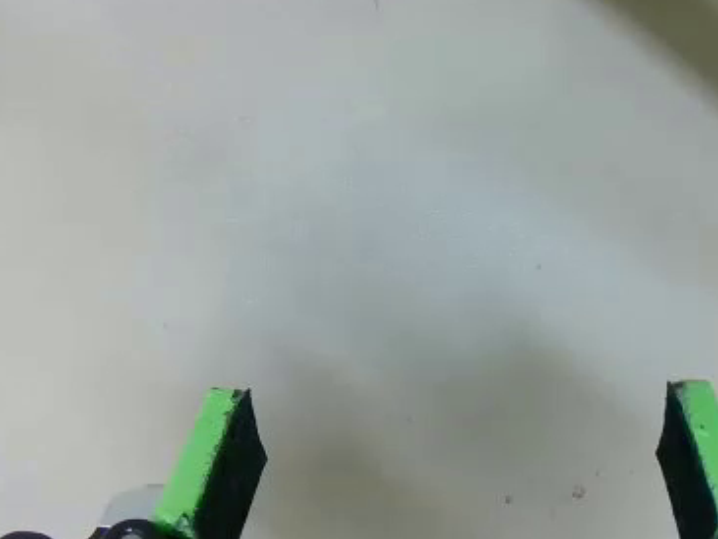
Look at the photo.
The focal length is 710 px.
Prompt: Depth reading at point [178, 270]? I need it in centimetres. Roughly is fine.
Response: 25

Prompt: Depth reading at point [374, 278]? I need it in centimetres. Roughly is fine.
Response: 25

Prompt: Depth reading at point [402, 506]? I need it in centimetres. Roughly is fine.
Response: 25

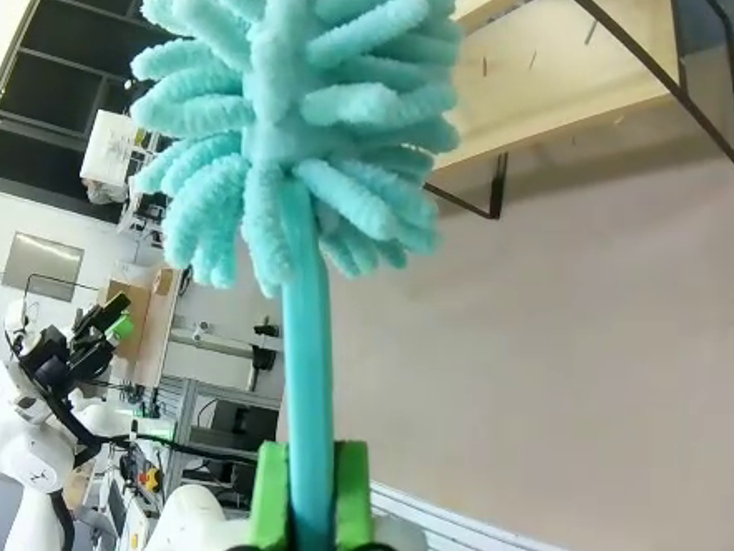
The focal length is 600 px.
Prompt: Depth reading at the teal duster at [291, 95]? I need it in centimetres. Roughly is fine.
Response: 11

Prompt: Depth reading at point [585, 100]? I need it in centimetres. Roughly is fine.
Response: 56

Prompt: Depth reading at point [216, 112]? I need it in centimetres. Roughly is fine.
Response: 12

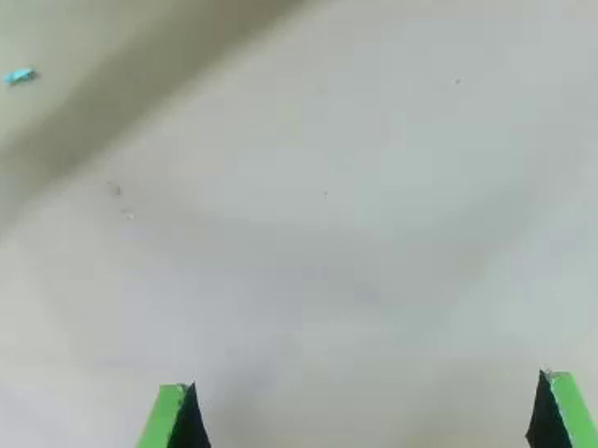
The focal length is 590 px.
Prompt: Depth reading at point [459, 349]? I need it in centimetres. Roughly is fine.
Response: 23

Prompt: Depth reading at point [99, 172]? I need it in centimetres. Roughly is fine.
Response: 27

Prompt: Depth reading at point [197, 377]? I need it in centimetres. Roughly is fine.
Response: 25

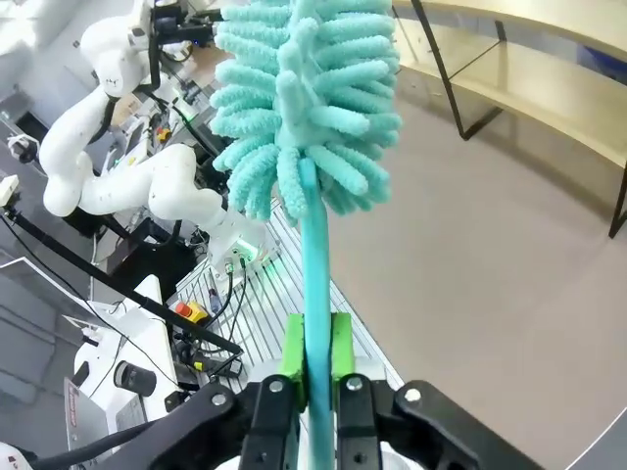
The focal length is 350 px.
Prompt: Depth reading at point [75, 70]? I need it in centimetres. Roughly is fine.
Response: 425

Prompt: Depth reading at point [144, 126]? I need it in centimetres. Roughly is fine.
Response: 260

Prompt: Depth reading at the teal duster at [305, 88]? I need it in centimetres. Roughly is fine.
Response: 10

